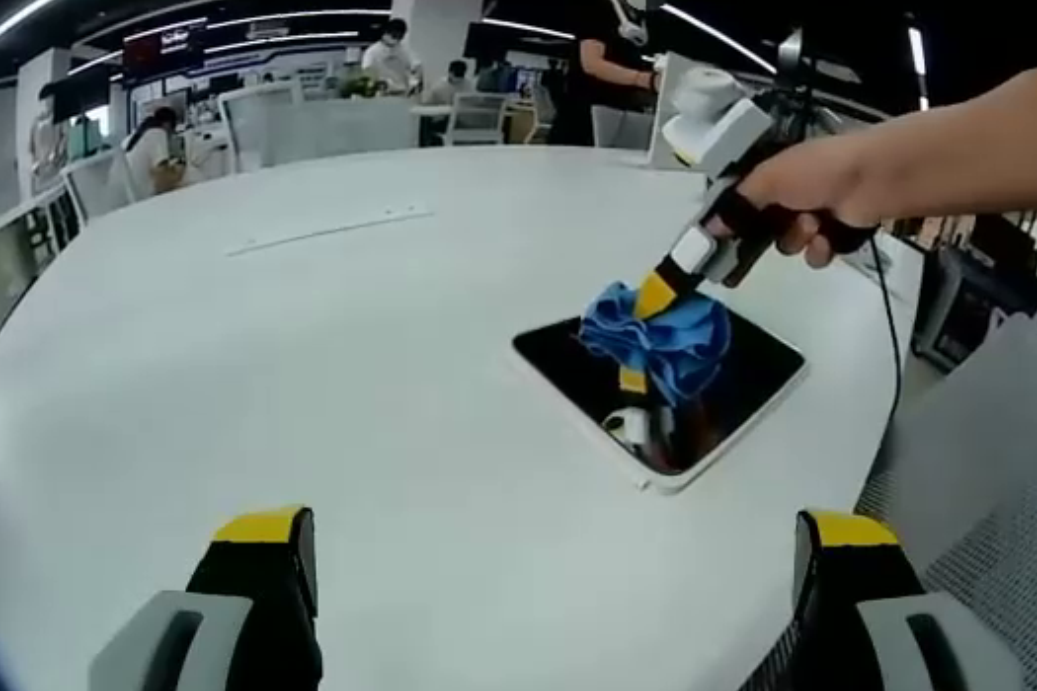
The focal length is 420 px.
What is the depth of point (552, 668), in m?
0.139
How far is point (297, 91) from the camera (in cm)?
111.0
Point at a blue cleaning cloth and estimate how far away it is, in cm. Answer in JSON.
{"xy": [680, 344], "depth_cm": 29.6}
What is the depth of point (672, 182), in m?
1.032
